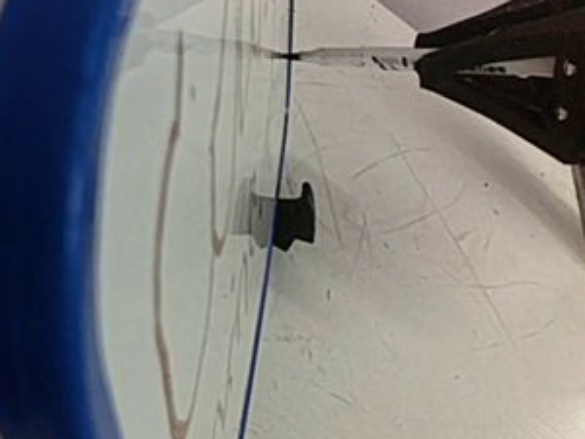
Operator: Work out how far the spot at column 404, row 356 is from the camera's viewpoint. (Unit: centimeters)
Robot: 35.1 centimetres
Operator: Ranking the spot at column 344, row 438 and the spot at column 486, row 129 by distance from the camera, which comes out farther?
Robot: the spot at column 486, row 129
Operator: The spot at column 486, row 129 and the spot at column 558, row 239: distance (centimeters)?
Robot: 12.3 centimetres
